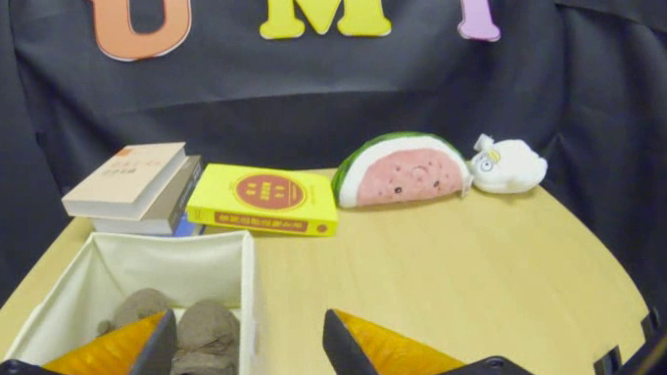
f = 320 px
From the camera's point of view, is the wooden table seen at (455, 280) or the white storage box seen at (250, 280) farther away?
the wooden table

what is distance of the surface at (472, 241) to the camera
approx. 56.4 centimeters

Please tell me the depth of the surface at (258, 17) as seen from the camera.
approx. 70.1 centimeters

Estimate the distance between the camera and the surface at (21, 36).
approx. 48.6 centimeters

quick check: the surface at (243, 22) or the surface at (168, 223) closer to cam?
the surface at (168, 223)

Are the camera and the surface at (273, 265) more than 75 centimeters apart? Write 1 for yes and 0 for no.
0

